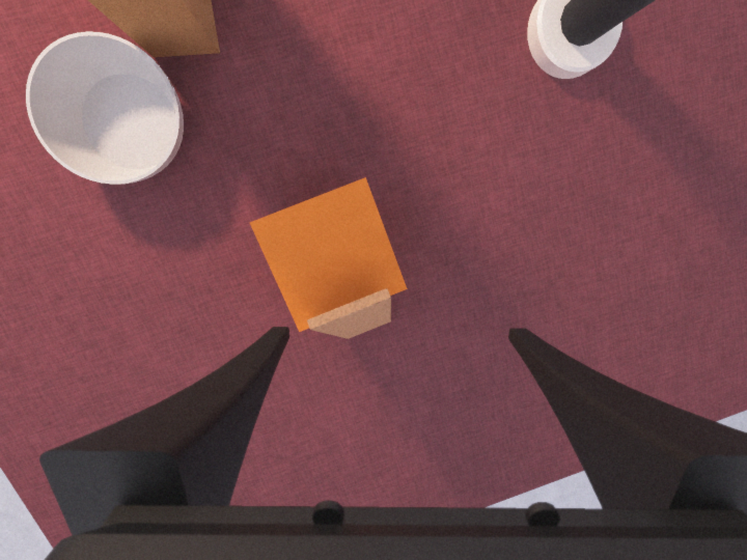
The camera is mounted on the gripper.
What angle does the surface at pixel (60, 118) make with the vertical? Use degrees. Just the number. 26
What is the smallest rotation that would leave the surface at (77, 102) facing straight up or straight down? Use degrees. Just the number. 55
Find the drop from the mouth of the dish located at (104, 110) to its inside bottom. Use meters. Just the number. 0.04
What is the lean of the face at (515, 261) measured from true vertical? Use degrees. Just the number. 90
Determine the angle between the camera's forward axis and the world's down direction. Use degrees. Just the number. 12
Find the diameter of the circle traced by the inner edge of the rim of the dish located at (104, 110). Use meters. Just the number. 0.11
